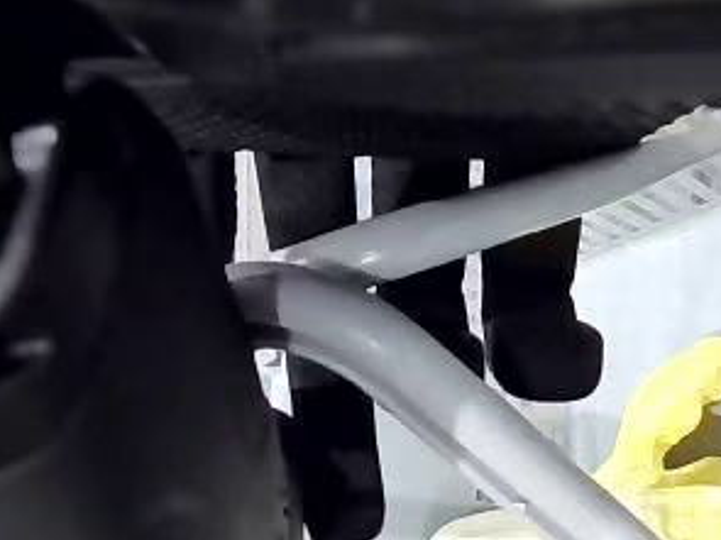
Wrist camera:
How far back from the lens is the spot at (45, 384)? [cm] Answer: About 4.7 cm
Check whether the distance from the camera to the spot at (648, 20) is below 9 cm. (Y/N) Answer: Y
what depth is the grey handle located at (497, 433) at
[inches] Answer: About 3.6 in
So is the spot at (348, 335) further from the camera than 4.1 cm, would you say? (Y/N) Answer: Y
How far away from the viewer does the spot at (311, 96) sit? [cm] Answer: About 5.8 cm
